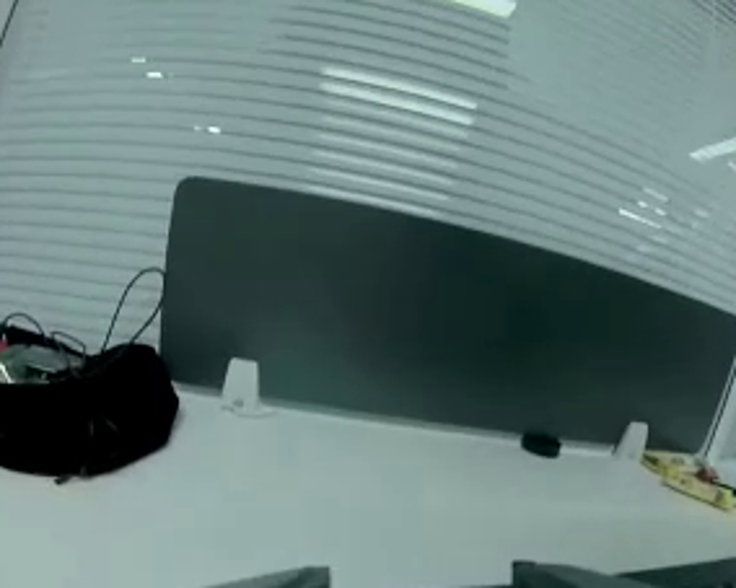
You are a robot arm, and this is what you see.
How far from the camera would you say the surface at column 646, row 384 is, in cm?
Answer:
That's 44.9 centimetres.
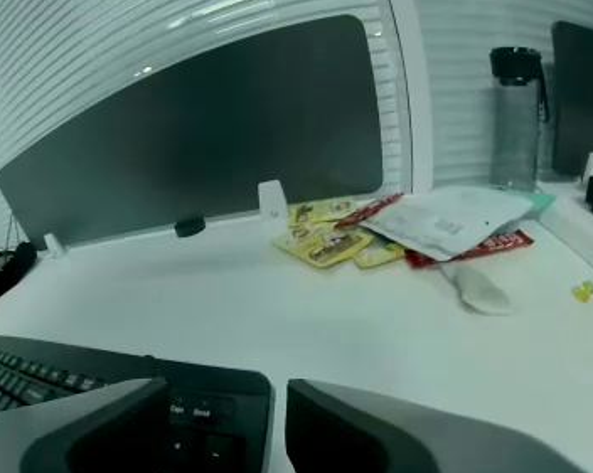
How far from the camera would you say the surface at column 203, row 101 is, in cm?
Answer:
That's 30.9 centimetres.
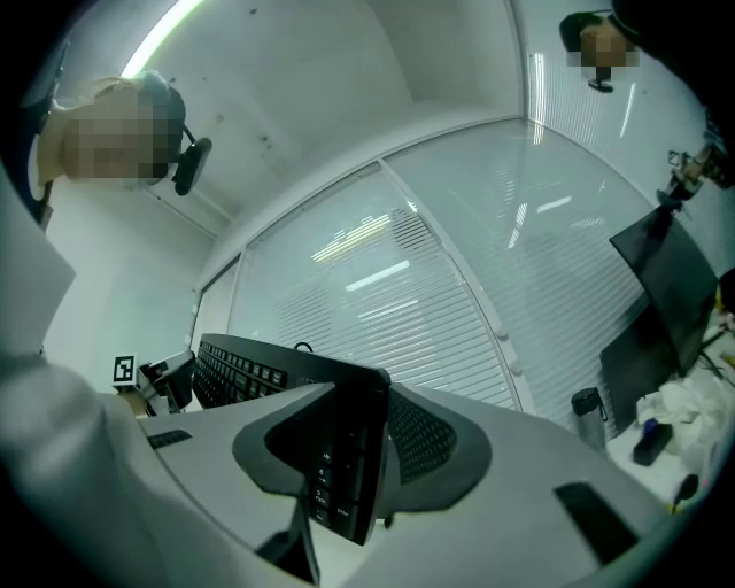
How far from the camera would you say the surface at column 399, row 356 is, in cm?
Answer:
That's 47.2 centimetres.
